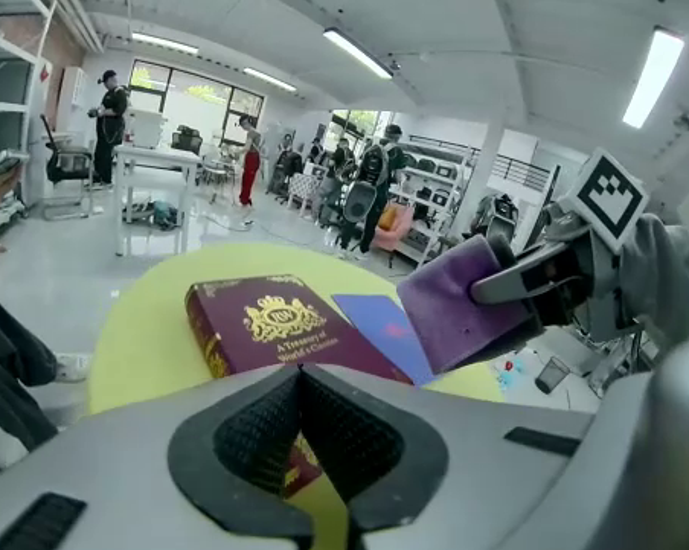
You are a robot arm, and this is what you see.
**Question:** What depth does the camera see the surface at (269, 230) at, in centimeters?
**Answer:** Looks like 308.0 cm.

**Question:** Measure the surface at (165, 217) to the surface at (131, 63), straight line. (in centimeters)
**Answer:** Best guess: 501.3 cm.

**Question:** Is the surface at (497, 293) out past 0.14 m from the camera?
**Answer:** yes

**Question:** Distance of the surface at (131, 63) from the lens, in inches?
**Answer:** Close to 97.6 in.

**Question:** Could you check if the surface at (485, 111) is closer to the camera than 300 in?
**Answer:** yes

